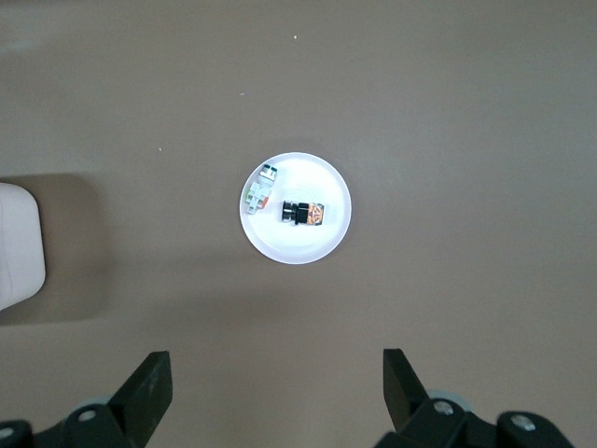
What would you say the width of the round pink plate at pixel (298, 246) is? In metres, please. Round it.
Close to 0.19 metres.
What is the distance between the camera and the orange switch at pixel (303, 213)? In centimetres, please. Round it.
That's 59 centimetres.
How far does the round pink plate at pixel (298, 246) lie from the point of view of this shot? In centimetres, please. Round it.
I'd say 62 centimetres.
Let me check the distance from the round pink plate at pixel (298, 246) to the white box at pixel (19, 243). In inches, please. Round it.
~17 inches
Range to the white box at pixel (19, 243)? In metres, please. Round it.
The white box at pixel (19, 243) sits about 0.55 metres away.
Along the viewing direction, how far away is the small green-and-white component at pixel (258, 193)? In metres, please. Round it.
Maybe 0.58 metres.
